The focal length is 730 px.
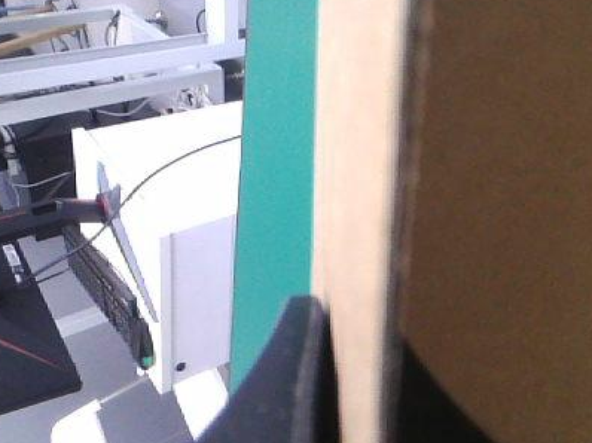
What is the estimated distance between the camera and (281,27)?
464mm

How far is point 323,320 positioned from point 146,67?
1910 millimetres

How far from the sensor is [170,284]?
1.329 m

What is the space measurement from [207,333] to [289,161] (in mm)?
960

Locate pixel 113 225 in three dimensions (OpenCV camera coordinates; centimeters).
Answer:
(-35.1, 0.5, 144.7)

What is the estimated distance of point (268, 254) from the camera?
1.868 ft

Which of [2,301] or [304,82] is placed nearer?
[304,82]

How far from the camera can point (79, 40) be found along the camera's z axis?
317.2 cm

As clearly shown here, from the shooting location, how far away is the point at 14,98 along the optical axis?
1981 millimetres

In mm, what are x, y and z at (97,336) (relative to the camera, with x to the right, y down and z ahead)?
(-697, 402, 2690)

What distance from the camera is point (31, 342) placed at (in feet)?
4.877

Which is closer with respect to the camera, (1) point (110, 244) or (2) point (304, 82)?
(2) point (304, 82)

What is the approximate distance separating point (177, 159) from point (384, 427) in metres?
1.354

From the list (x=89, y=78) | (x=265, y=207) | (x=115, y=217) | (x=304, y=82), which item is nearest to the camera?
(x=304, y=82)

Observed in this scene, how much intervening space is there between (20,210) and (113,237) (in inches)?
7.80

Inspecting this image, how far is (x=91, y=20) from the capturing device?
2831mm

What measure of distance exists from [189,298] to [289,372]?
128.9 cm

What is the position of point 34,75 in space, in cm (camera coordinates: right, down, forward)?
(-63.3, -35.8, 180.4)

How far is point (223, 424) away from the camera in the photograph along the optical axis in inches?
3.25

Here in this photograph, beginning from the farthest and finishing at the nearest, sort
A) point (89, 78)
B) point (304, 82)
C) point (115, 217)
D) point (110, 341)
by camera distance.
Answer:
point (110, 341)
point (89, 78)
point (115, 217)
point (304, 82)

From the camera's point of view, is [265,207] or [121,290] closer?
[265,207]

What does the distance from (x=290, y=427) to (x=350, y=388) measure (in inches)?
0.74

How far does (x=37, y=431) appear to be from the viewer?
2954 mm
